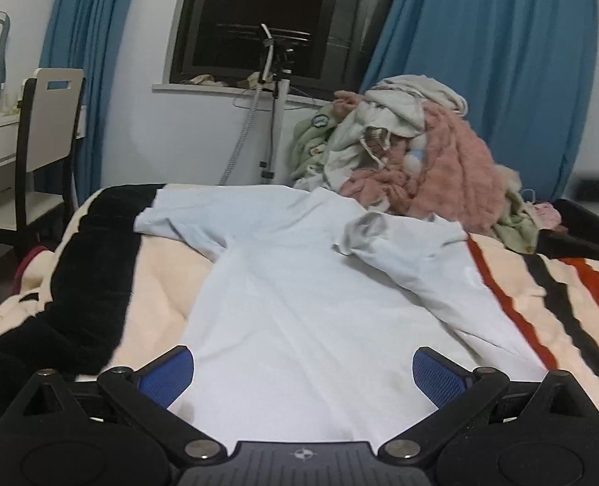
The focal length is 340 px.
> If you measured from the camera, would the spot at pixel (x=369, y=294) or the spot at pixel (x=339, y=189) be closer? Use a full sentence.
Looking at the spot at pixel (x=369, y=294) and the spot at pixel (x=339, y=189), what sits nearer the lens is the spot at pixel (x=369, y=294).
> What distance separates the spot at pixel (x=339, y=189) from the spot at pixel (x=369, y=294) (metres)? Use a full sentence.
The spot at pixel (x=369, y=294) lies at a distance from the spot at pixel (x=339, y=189) of about 0.85 m.
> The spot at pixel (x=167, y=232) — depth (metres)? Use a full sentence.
Looking through the camera, the spot at pixel (x=167, y=232) is about 0.38 m away.
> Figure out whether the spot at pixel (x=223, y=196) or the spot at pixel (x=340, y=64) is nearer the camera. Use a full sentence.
The spot at pixel (x=340, y=64) and the spot at pixel (x=223, y=196) differ in depth, and the closer of them is the spot at pixel (x=223, y=196).
